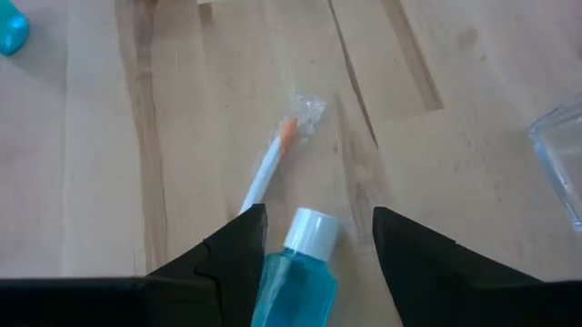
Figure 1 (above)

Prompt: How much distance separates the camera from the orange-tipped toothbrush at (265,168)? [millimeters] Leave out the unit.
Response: 153

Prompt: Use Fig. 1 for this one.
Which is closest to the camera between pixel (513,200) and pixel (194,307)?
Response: pixel (194,307)

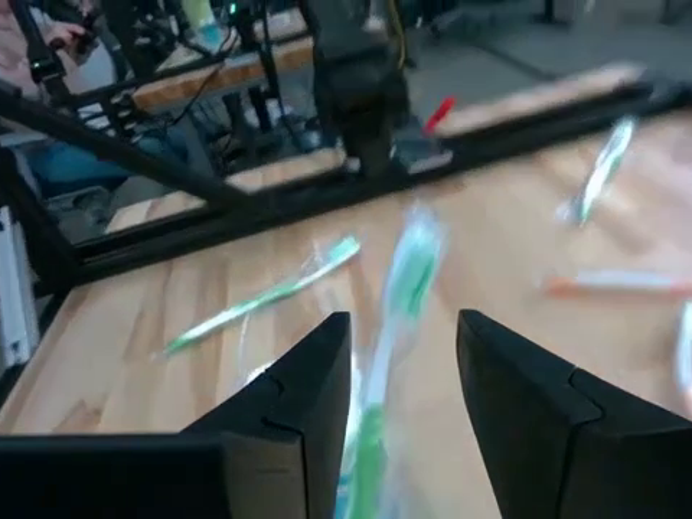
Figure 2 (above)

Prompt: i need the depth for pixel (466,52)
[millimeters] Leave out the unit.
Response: 3883

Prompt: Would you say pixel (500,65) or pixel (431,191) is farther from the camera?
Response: pixel (500,65)

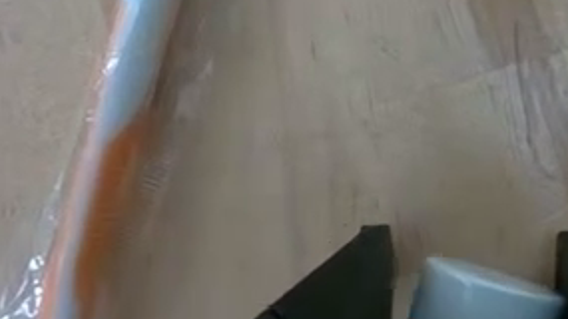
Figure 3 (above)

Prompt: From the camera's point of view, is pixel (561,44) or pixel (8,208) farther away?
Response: pixel (8,208)

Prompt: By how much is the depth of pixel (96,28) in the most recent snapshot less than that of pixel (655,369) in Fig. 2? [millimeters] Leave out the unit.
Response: 142

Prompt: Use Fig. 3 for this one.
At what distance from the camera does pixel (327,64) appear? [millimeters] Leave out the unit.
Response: 114

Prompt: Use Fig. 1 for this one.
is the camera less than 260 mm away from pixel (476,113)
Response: yes

